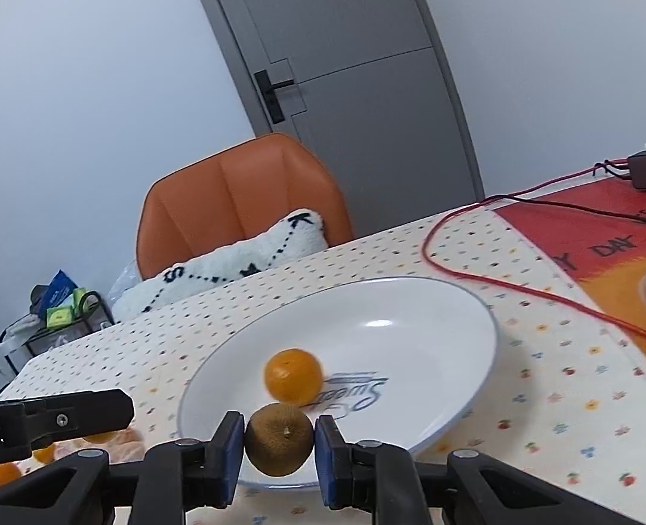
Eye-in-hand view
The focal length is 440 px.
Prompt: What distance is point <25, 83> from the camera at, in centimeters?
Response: 166 cm

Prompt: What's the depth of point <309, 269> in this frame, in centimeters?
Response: 55 cm

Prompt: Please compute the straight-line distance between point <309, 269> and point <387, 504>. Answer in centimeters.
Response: 48 cm

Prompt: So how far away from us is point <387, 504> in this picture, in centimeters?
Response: 7 cm

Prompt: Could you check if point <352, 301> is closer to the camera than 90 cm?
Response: yep

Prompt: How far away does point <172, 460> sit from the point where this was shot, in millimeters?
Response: 81 mm

